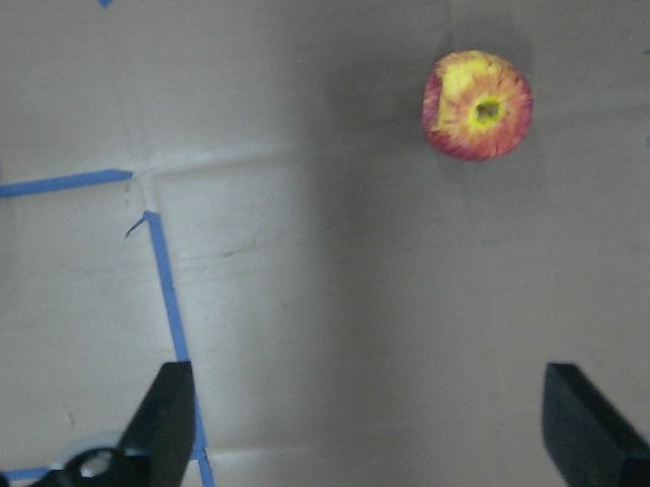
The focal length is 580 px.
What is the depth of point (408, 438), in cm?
47.3
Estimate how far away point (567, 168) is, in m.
0.426
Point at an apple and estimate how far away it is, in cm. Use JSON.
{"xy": [476, 98], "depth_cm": 35.0}
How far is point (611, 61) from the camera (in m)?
0.409
